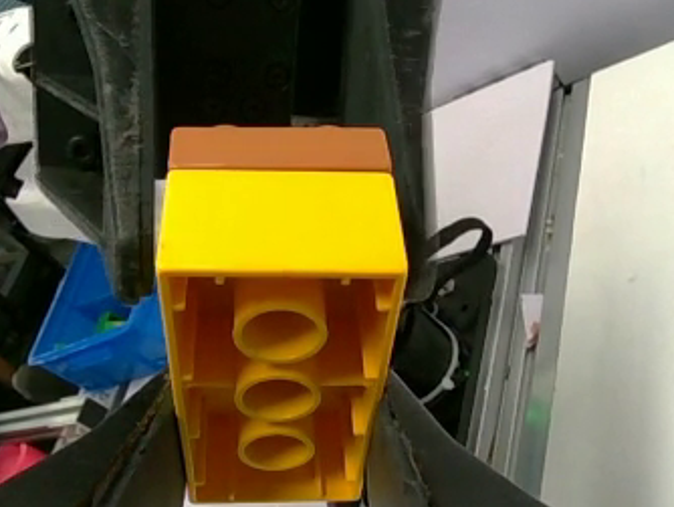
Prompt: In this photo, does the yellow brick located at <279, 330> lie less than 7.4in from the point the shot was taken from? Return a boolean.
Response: True

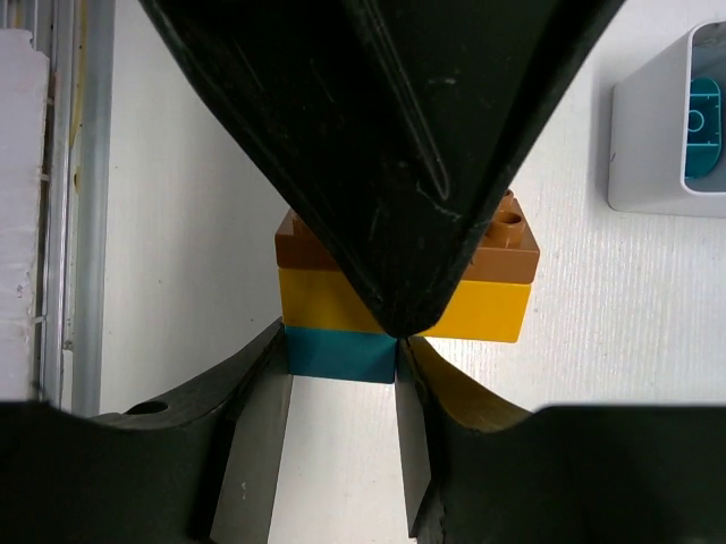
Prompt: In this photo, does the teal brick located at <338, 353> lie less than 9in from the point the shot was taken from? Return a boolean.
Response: True

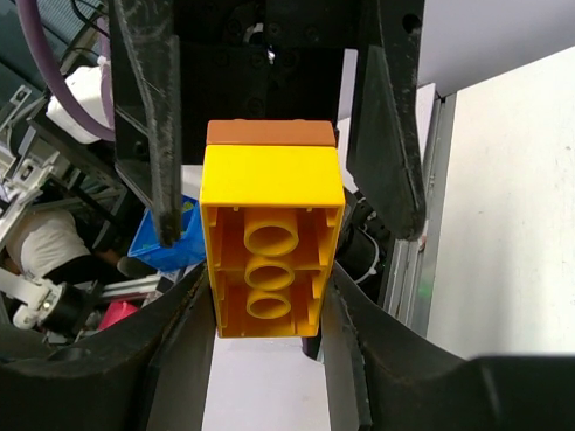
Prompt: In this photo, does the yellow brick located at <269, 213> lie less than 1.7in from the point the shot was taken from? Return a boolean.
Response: False

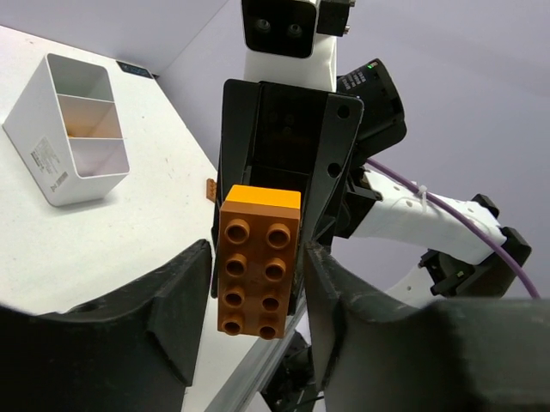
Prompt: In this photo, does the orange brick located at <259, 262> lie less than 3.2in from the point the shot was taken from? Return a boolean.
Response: False

